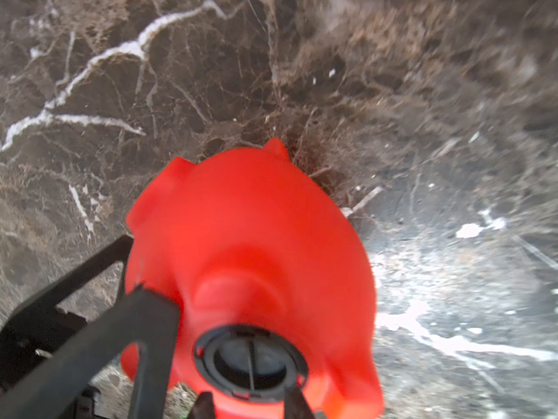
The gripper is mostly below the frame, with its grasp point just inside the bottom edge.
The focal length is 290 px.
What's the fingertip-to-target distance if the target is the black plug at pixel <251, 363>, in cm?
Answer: Something like 1.2 centimetres.
